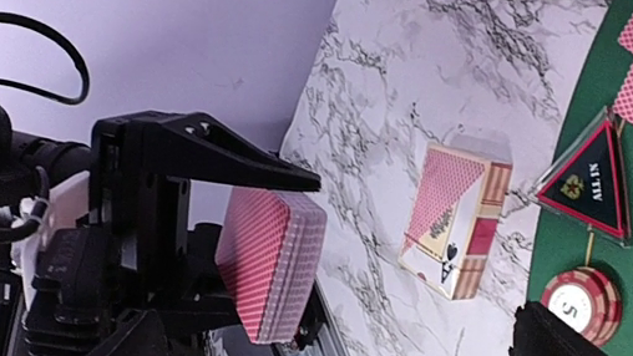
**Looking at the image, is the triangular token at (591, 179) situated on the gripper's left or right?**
right

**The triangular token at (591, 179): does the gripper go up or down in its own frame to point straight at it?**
down

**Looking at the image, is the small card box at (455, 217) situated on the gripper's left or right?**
right

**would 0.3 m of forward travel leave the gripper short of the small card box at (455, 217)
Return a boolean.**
False

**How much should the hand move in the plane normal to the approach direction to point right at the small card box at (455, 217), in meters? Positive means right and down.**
[0.073, 0.078]

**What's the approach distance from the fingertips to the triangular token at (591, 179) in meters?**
0.095

